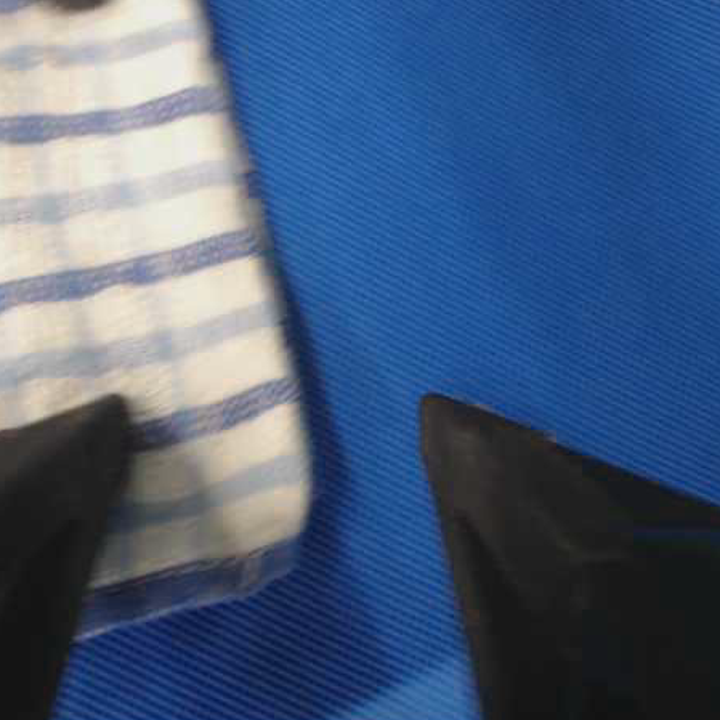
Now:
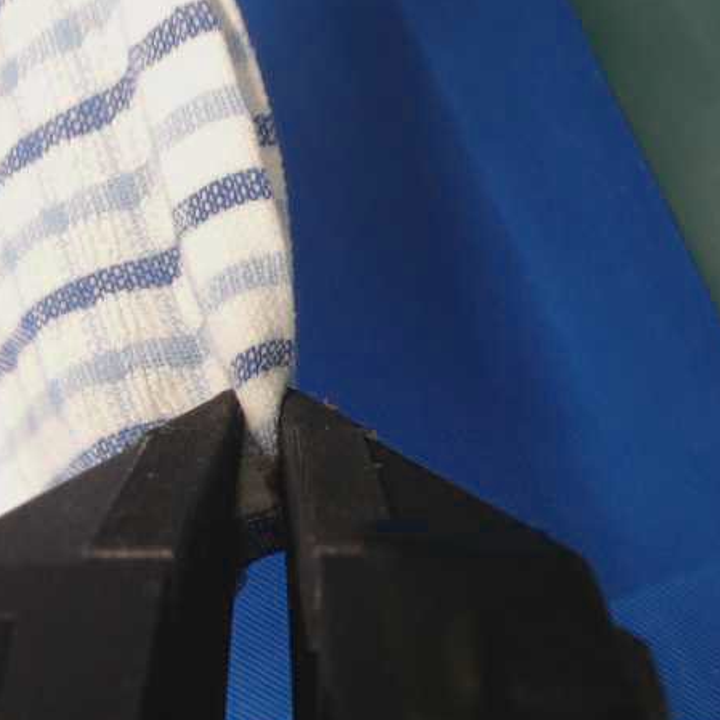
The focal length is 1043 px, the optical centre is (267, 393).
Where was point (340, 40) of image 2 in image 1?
out of view
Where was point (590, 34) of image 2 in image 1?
out of view
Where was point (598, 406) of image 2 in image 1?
[631, 269]
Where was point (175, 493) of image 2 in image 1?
on the gripper
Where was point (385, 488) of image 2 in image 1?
on the gripper
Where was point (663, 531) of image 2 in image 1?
out of view
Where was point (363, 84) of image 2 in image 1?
out of view
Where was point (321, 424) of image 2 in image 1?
on the gripper
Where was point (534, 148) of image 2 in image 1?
out of view
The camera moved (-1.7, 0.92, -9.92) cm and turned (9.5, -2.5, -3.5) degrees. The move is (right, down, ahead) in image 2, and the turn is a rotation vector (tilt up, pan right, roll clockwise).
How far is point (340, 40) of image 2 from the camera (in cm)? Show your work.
Match in image 1: out of view, so can't triangulate
Depth by eye ≈ 31.1 cm
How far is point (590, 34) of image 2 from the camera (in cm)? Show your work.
Match in image 1: out of view, so can't triangulate
Depth by eye ≈ 32.6 cm
